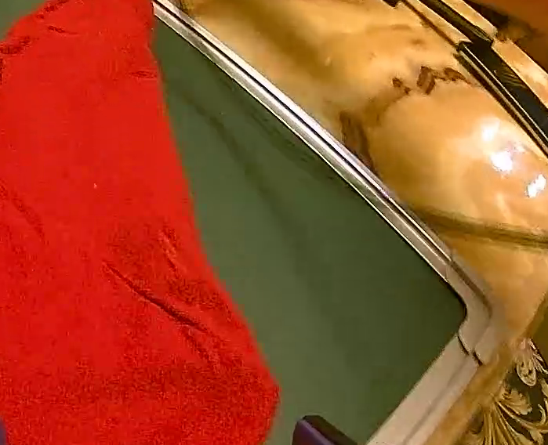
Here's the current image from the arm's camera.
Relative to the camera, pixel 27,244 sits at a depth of 177 millimetres.
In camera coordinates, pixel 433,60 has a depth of 498 millimetres.
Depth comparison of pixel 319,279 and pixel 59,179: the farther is pixel 319,279.
